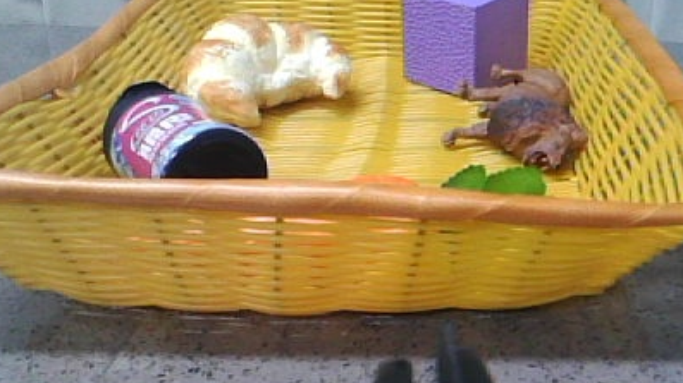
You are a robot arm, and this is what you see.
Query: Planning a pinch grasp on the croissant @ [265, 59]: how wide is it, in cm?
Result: About 9.6 cm
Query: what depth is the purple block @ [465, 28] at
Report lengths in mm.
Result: About 508 mm
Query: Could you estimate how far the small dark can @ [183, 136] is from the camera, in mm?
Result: About 339 mm
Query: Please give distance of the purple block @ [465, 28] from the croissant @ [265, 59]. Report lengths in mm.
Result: About 120 mm
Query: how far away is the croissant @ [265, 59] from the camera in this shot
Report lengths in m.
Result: About 0.495 m
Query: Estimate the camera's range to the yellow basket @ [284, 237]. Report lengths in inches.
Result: About 10.6 in
